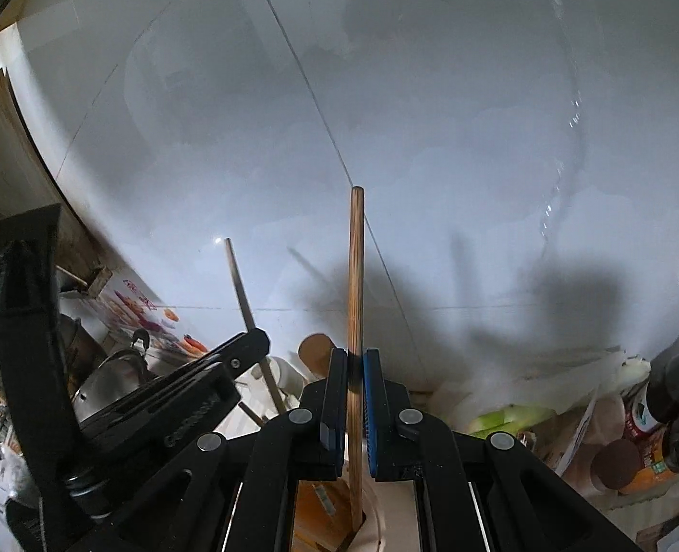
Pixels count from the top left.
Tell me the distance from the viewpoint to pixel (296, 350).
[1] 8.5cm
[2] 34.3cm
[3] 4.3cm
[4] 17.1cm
[2]

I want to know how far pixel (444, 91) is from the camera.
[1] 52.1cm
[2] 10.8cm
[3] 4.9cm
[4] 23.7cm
[2]

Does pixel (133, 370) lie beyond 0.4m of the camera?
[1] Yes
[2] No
[1]

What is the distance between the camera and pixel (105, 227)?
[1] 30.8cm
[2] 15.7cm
[1]

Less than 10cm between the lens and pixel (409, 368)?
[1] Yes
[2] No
[2]

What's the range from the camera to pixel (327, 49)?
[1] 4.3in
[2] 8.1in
[1]

